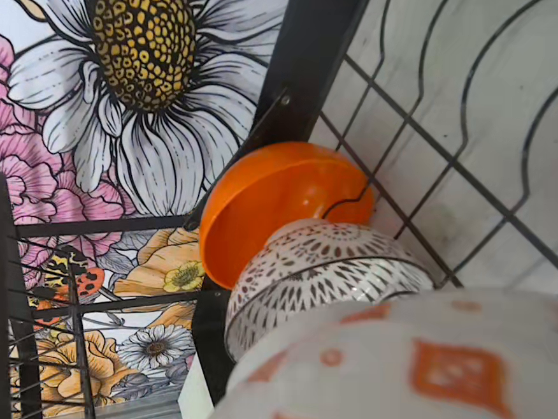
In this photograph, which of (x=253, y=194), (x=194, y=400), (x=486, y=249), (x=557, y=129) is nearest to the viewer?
(x=557, y=129)

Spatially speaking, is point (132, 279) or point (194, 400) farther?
point (194, 400)

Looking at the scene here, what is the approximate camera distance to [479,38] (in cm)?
23.0

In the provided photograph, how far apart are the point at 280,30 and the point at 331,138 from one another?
2.93 inches

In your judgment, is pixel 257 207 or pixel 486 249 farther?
pixel 257 207

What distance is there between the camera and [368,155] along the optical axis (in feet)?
0.944

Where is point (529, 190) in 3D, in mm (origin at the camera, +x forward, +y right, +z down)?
(212, 97, -5)

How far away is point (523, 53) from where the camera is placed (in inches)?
8.42

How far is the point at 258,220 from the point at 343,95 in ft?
0.294

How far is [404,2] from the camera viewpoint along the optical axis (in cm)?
26.4

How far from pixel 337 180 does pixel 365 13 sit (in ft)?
0.291

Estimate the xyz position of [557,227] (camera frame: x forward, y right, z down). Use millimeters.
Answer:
(203, 104, 9)

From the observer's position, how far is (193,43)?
34.1cm

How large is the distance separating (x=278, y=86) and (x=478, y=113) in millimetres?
114

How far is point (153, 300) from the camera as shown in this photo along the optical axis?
37.5 centimetres

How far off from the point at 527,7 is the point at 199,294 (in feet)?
0.973

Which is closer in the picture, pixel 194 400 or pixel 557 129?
pixel 557 129

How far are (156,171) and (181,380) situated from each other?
0.473m

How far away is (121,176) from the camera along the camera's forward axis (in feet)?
1.273

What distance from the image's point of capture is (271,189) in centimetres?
29.3

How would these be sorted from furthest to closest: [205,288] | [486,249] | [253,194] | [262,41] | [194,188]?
[194,188] > [205,288] > [262,41] > [253,194] > [486,249]

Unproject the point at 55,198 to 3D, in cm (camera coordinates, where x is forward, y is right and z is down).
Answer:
(36.9, -20.9, -1.2)

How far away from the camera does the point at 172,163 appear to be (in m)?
0.405
